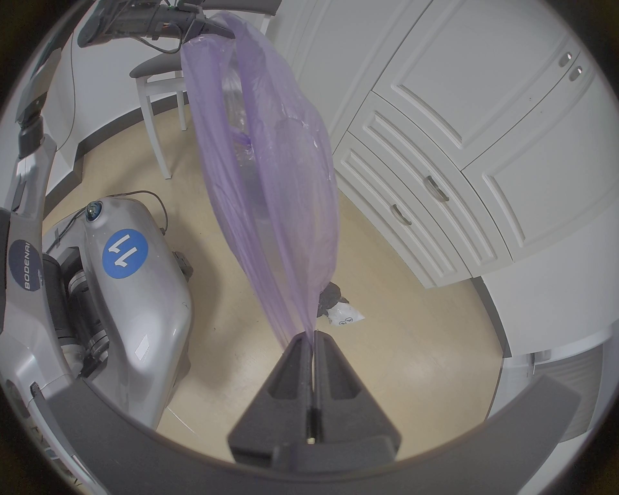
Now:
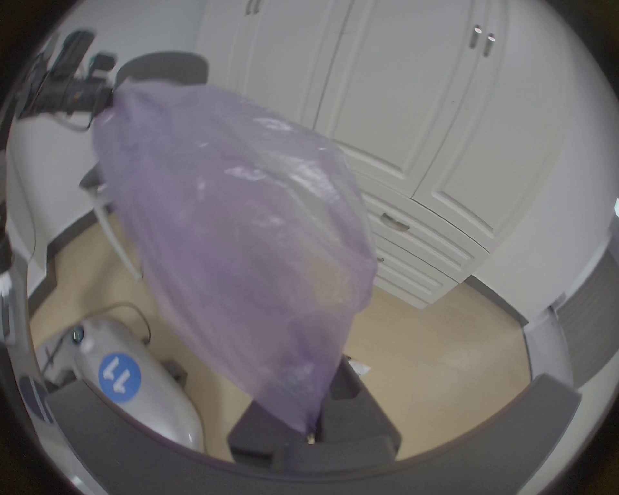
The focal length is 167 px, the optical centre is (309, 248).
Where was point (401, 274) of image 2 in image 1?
[422, 244]
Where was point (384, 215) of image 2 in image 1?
[429, 177]
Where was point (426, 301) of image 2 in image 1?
[434, 282]
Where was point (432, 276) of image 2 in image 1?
[450, 259]
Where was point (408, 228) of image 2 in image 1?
[447, 200]
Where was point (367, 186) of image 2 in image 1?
[421, 143]
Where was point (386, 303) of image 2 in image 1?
[397, 268]
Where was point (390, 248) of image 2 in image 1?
[422, 214]
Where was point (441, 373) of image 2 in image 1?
[420, 355]
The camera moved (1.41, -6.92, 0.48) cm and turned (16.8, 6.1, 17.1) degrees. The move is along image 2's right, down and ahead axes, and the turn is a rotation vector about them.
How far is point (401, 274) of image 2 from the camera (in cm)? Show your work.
In image 1: (422, 244)
Lens distortion: too large to triangulate
Depth by eye ≈ 67.5 cm
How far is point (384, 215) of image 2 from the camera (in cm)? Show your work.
In image 1: (429, 177)
Lens distortion: too large to triangulate
Depth by eye ≈ 57.0 cm
